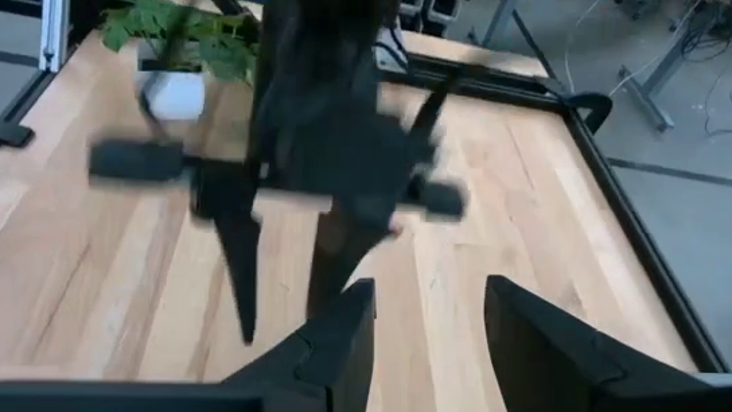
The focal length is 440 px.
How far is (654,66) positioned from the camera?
321.4cm

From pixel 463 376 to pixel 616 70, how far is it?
3362 millimetres

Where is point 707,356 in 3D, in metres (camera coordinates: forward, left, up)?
(0.434, -0.359, -0.158)

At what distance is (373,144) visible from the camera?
170 mm

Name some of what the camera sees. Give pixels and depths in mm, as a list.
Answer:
- wooden table [517, 217]: 537 mm
- green plant [174, 35]: 462 mm

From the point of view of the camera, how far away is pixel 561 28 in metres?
3.35

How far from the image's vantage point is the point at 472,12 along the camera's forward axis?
310.7 centimetres

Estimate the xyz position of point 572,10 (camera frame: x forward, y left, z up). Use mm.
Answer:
(3684, -1772, 1678)

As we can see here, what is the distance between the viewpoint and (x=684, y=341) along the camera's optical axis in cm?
45.7

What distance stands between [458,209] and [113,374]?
0.913 ft

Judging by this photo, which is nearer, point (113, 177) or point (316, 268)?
point (113, 177)

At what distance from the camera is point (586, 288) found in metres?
0.48

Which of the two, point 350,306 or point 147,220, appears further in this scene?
point 147,220

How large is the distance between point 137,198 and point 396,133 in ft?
1.16

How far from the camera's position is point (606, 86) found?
2.83 metres

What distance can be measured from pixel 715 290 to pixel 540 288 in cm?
186.3

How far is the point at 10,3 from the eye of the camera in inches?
22.11

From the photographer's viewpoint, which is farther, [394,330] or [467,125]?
[467,125]
